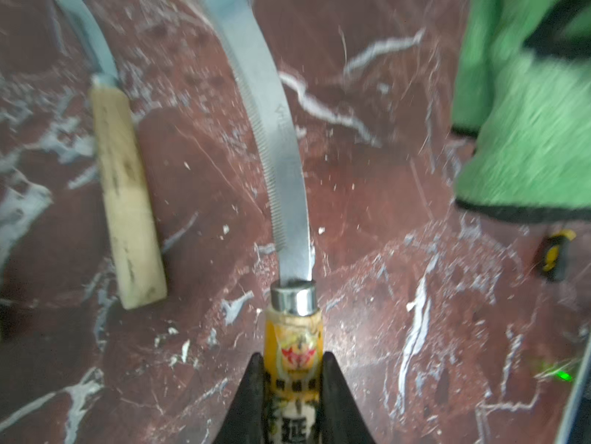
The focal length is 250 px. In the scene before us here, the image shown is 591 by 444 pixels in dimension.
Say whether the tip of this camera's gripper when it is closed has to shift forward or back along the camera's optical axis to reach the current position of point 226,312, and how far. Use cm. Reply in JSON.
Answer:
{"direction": "forward", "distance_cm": 7.6}

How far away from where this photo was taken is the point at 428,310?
8.80 inches

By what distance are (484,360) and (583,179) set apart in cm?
19.4

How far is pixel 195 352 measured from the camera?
0.162 meters

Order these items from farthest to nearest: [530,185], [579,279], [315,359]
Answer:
[579,279] > [530,185] > [315,359]

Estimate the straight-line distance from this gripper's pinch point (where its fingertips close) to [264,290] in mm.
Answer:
89

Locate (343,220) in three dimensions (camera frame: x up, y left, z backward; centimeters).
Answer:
(0.1, -4.1, -21.2)

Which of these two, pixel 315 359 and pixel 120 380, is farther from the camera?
pixel 120 380

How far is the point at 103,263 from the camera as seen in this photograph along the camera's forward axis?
154 mm

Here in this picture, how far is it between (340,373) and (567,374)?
0.344 m

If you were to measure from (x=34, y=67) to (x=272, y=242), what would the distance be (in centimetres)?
19.1

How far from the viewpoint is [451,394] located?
0.712 feet

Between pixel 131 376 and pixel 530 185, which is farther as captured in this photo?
pixel 131 376

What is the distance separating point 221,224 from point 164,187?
0.150 feet

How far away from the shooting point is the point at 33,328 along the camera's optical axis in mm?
138

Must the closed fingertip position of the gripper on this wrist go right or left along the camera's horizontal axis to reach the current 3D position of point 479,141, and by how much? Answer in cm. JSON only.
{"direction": "right", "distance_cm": 9.5}

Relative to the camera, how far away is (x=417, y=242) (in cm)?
23.2

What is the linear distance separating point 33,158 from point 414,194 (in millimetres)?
292

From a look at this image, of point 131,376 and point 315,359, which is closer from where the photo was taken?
point 315,359

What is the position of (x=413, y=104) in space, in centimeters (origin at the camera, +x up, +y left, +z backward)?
(11.5, -12.3, -26.0)

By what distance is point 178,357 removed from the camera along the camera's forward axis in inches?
6.23

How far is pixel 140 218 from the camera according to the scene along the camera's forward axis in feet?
0.478

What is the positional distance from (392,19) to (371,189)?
190mm

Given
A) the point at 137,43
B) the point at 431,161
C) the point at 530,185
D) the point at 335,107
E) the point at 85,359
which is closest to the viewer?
the point at 530,185

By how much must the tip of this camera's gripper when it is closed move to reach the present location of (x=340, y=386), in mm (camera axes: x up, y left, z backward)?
(4, -14, 21)

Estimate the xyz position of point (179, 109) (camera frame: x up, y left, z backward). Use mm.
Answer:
(79, 87, -184)

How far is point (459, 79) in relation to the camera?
0.139 metres
